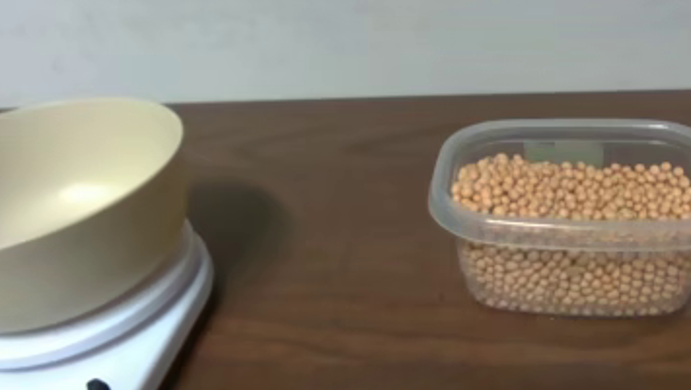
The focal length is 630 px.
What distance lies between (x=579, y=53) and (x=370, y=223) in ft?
0.907

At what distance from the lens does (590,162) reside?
0.373 m

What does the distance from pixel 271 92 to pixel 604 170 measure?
15.30 inches

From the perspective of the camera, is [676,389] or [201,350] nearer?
[676,389]

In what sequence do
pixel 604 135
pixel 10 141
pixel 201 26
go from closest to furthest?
1. pixel 604 135
2. pixel 10 141
3. pixel 201 26

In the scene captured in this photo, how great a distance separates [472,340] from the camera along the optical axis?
0.333 metres

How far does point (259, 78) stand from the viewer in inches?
25.58

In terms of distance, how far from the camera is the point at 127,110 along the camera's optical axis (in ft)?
1.348

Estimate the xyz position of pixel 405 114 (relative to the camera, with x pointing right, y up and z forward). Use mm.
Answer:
(58, 75, 593)

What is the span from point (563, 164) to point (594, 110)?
21.4 cm

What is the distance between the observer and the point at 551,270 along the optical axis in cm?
30.8

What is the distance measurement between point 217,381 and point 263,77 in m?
0.377

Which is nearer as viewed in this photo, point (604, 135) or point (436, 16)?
point (604, 135)

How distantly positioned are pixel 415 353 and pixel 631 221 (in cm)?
13.0

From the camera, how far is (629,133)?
0.363m

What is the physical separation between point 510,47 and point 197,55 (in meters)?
0.307

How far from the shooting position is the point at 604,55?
562mm

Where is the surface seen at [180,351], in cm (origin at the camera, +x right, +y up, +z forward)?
(-9.1, -8.8, 36.3)

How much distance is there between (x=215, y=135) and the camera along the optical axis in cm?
61.0

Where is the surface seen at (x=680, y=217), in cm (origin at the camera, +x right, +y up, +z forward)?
(16.7, -1.1, 29.7)

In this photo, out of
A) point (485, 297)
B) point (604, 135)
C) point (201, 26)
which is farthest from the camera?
point (201, 26)

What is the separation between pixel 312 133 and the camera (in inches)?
22.92

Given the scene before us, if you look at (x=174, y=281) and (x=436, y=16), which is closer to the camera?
(x=174, y=281)
